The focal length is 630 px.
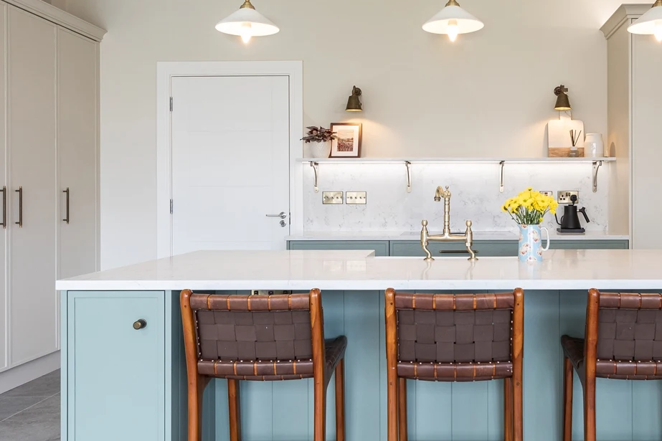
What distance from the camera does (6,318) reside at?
423 cm

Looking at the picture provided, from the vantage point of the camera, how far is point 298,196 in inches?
191

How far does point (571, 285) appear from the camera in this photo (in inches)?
71.3

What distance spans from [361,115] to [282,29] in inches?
34.2

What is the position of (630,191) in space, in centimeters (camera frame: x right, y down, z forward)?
(194, -18, 382)

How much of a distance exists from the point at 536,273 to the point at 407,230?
253cm

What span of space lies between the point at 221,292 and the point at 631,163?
2.88 m

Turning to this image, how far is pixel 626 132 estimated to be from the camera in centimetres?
386

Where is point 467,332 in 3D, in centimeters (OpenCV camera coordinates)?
(41, 33, 183)

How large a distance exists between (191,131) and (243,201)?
25.8 inches

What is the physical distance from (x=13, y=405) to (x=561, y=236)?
3428 millimetres

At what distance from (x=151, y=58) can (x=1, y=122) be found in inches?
48.6

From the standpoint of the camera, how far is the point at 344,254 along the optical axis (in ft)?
9.37

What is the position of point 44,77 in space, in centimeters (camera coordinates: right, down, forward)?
(-181, -95, 452)

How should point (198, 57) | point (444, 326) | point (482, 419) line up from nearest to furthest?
1. point (444, 326)
2. point (482, 419)
3. point (198, 57)

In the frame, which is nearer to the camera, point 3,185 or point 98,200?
point 3,185

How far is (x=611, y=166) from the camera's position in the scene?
427 cm

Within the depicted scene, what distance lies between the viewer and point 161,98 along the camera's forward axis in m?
5.03

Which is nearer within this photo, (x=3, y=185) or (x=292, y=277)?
(x=292, y=277)

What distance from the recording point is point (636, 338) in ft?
5.77

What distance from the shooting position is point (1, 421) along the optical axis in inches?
151

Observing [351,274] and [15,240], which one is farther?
[15,240]

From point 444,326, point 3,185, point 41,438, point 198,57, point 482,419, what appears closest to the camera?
point 444,326
